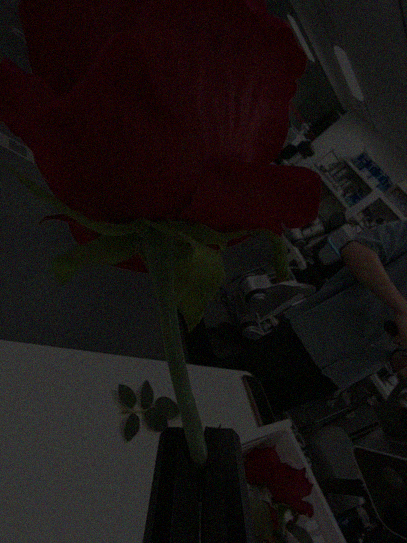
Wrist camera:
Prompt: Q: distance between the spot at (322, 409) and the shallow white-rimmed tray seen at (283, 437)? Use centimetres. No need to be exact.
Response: About 276 cm

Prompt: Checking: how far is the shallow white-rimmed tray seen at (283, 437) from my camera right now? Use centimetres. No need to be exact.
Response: About 69 cm

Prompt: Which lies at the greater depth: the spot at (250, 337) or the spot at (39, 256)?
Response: The spot at (250, 337)

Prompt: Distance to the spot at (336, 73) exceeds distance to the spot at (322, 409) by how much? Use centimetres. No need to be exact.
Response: About 235 cm

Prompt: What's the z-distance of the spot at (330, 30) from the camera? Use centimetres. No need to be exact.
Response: About 489 cm

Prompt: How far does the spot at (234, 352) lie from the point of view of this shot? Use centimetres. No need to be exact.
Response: About 219 cm

